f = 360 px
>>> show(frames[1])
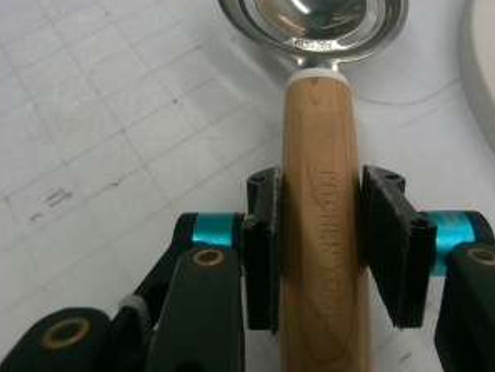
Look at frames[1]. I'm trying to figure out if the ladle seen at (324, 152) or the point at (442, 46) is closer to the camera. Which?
the ladle seen at (324, 152)
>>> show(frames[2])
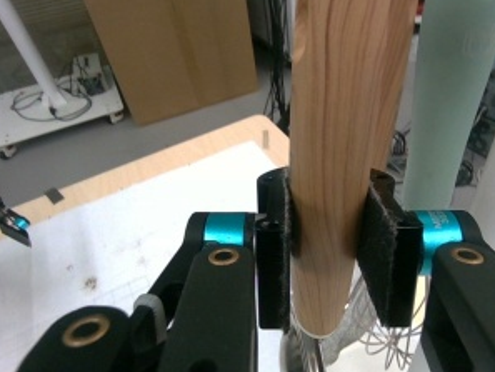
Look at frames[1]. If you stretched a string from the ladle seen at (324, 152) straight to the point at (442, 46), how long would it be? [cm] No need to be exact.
10 centimeters
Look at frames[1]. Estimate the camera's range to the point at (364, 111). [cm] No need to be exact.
13 centimeters
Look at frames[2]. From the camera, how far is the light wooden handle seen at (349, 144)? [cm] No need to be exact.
8 centimeters
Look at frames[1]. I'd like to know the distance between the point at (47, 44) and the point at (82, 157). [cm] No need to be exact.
7 centimeters
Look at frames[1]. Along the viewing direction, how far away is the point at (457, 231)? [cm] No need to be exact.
7 centimeters
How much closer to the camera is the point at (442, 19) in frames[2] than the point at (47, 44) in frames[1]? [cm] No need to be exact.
7 centimeters
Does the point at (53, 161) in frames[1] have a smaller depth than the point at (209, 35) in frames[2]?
yes
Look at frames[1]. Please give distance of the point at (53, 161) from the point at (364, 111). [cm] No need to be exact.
12 centimeters
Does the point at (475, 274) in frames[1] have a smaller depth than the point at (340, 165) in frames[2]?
yes
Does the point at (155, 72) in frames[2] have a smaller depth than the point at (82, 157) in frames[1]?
no
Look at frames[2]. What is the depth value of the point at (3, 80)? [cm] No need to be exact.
248 centimeters
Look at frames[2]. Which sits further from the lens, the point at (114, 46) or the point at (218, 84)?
the point at (218, 84)
